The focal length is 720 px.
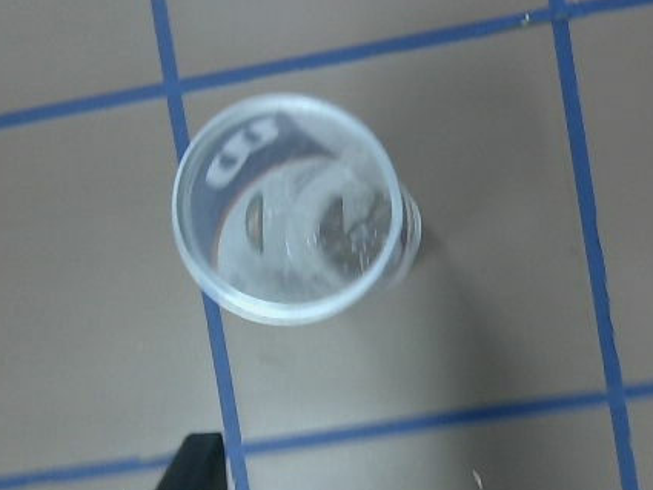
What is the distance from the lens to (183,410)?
0.464 meters

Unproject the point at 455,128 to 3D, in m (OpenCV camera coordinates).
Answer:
(0.079, -0.071, 0.438)

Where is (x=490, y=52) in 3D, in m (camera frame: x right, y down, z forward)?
(0.100, -0.117, 0.436)

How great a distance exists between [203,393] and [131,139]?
0.553 ft

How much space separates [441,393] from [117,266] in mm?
221

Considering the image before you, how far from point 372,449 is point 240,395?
90 millimetres

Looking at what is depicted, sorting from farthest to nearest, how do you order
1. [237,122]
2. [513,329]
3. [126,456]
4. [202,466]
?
[126,456], [513,329], [237,122], [202,466]

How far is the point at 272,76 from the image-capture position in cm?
45.8

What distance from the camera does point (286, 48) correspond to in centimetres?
45.7

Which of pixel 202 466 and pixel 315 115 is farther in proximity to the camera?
pixel 315 115

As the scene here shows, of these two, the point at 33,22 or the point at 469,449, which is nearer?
the point at 469,449

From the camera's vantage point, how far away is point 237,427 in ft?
1.503

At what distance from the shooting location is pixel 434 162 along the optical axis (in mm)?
440

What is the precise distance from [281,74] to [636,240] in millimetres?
240

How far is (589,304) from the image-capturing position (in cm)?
42.3

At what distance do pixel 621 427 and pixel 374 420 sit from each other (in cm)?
15.1

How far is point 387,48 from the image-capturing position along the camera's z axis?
0.446 metres

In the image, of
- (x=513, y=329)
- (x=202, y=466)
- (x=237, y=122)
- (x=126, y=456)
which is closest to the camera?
(x=202, y=466)

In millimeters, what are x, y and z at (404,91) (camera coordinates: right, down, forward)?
(48, -94, 444)

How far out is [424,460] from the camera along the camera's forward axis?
43.8 centimetres

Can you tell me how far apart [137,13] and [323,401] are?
0.272 metres

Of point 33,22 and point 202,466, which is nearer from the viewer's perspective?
point 202,466

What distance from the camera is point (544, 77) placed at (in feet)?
1.410
